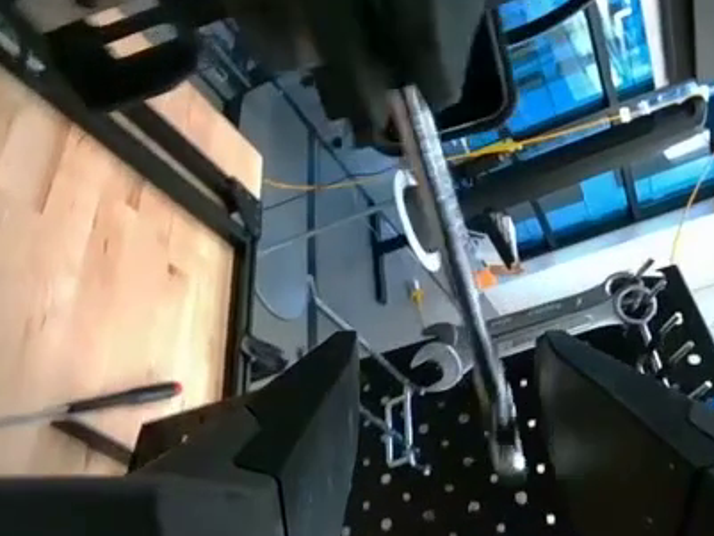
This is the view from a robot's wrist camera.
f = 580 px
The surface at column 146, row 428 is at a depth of 48 centimetres.
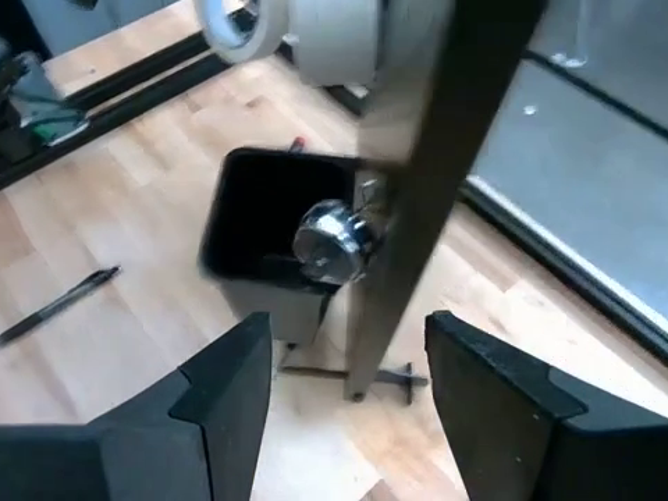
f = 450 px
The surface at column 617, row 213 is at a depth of 157 centimetres.
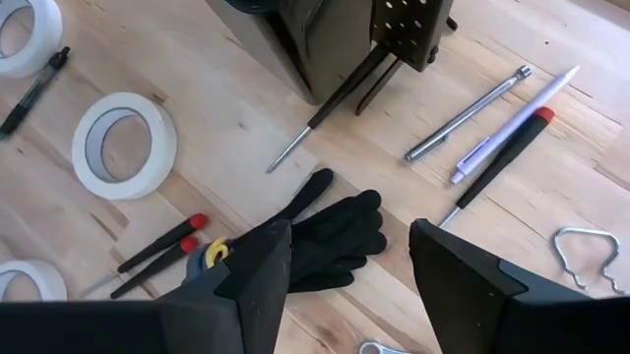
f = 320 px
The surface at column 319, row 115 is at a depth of 31 centimetres.
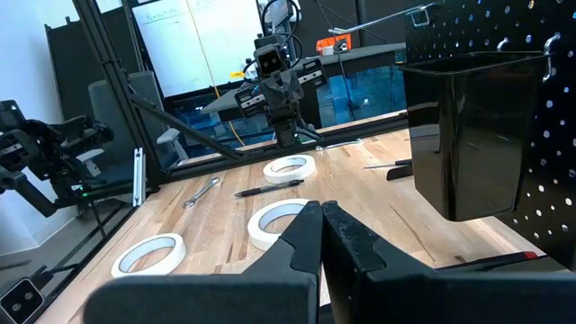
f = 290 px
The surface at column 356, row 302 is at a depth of 6 centimetres.
